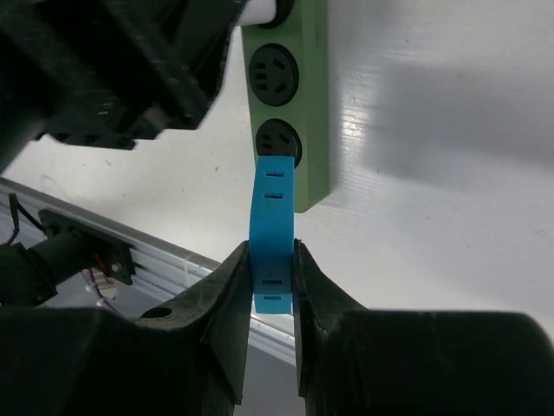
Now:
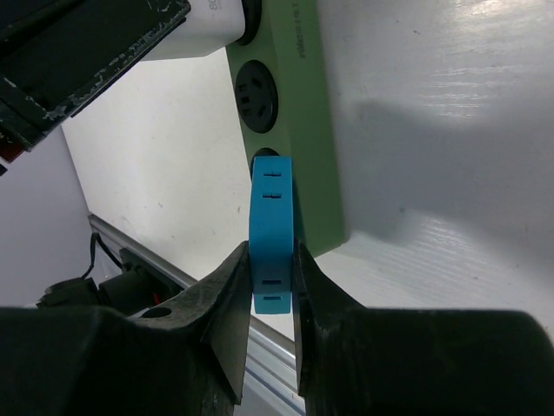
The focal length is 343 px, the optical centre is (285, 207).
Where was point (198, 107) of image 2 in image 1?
hidden
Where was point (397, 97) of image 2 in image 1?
[387, 88]
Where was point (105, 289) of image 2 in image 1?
[39, 254]
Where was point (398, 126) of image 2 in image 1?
[385, 109]
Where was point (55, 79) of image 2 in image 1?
moved
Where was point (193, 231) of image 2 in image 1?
[154, 189]
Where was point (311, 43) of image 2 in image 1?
[322, 35]
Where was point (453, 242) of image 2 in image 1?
[415, 193]
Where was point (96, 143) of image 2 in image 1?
hidden
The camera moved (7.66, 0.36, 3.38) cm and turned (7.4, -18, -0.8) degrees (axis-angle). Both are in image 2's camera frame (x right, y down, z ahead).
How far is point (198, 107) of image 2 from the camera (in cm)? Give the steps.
Same point in image 1: hidden, so can't triangulate
Estimated depth ~ 27.7 cm
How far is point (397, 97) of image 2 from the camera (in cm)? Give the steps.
Same point in image 1: (387, 88)
Lens distortion: small
Corrected for the turn = (387, 88) rotated by (-7.4, 18, 0.8) degrees = (516, 124)
Shift in x = 516 - 397 = 119 px
Pixels from centre = 516 - 285 = 231 px
Depth = (focal length * move right - pixels from centre * move ahead) / shift = (343 * 7.66 - 231 * 3.38) / 119 = (2627.38 - 780.78) / 119 = 1846.6 / 119 = 15.5 cm
